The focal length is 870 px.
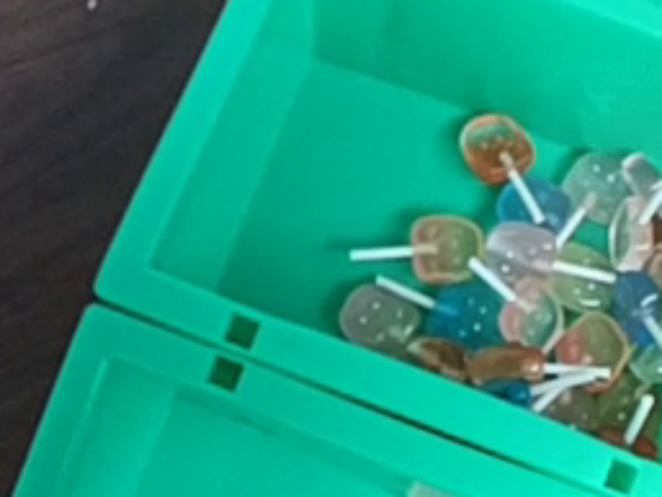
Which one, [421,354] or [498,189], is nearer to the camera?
[421,354]

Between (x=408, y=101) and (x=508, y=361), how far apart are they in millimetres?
92

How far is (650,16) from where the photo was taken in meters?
0.208

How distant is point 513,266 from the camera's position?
0.842 feet

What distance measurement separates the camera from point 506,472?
178mm

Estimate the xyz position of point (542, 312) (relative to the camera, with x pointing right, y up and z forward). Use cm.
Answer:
(6.3, -1.8, 25.2)

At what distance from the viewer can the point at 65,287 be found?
10.50 inches

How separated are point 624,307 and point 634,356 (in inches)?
0.58

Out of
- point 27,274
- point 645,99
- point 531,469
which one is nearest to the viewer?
point 531,469

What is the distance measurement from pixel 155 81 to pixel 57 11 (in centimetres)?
4.7

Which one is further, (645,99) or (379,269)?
(379,269)

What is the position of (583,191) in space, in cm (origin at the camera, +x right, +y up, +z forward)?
(8.0, 1.8, 26.8)

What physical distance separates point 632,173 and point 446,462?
0.126 metres

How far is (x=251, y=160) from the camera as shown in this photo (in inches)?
9.90

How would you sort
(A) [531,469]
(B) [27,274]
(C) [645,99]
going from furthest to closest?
(B) [27,274] > (C) [645,99] > (A) [531,469]

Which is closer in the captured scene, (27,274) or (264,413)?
(264,413)

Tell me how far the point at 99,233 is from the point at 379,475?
11.7cm

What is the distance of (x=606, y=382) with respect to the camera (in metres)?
0.244

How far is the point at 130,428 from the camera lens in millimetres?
219

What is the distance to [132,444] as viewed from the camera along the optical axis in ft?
0.748

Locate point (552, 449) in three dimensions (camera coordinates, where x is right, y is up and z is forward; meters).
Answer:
(0.048, -0.042, 0.179)

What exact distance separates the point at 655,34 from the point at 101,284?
0.149m

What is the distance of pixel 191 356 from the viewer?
184 mm
